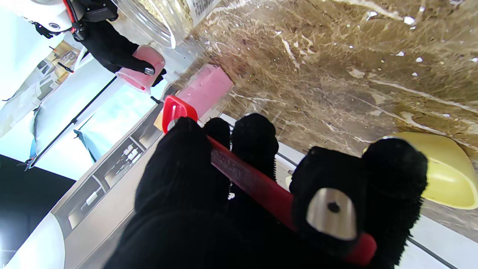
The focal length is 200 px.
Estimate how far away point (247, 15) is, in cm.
21.9
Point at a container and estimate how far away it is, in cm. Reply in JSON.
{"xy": [136, 79], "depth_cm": 37.8}
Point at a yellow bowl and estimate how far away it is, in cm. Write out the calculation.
Position in the image: (452, 187)
Opposite edges: (420, 133), (463, 209)
Span in the image = sqrt((463 - 420)**2 + (209 - 133)**2) = 87 px
Actual span ~ 8.6 cm
Depth = focal length * actual span / span in the image = 200 * 8.6 / 87 = 19.8 cm
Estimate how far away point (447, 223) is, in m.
0.34
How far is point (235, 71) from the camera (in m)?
0.35
